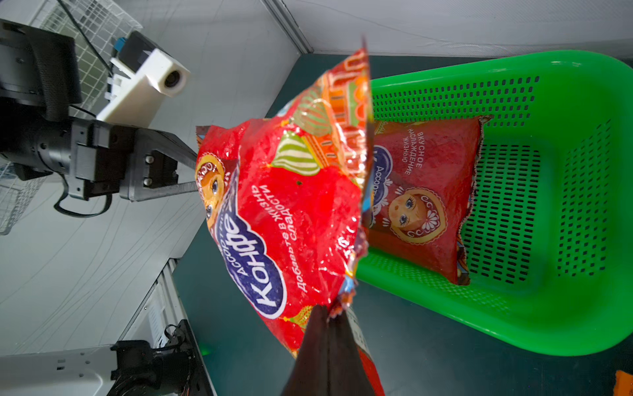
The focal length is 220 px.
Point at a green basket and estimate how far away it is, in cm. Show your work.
Location: (548, 294)
Edge pixels: (495, 59), (495, 336)
Apparent size = 336 − 59 = 277 px
Actual size ≈ 26.7 cm
Distance from the camera = focal length × actual size ÷ apparent size = 220 × 26.7 ÷ 277 = 21.2 cm
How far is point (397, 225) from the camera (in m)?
0.29
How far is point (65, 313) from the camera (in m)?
0.55
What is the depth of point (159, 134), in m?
0.21
